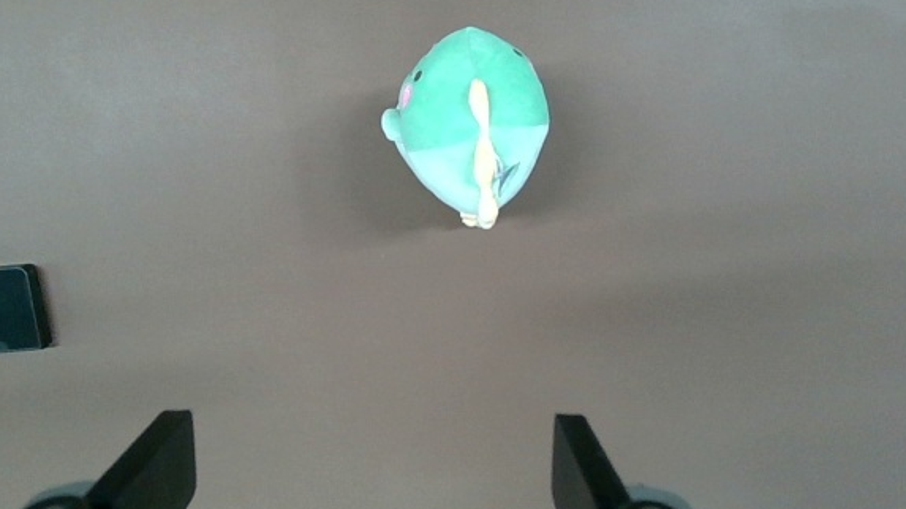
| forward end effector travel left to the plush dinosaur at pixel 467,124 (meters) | 0.240 |
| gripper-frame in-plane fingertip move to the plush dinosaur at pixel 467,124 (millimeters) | right 43 and up 85 |
